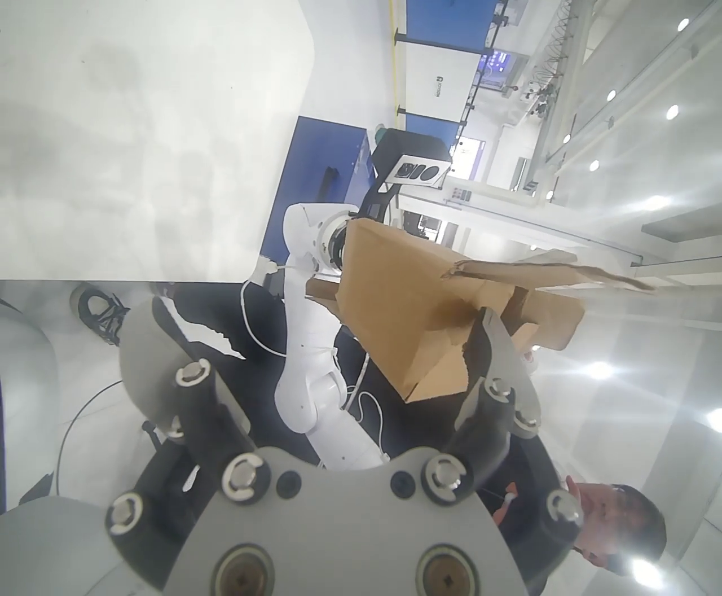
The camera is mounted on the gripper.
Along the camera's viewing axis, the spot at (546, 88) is 4.94 meters out.
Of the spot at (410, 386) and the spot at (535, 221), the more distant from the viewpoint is the spot at (535, 221).
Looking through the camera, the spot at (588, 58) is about 4.41 meters away.
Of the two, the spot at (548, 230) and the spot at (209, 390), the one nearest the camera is the spot at (209, 390).
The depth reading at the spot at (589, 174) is 5.00 meters.
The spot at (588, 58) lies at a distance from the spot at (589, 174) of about 2.11 meters.
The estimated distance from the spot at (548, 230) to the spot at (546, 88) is 2.77 meters.
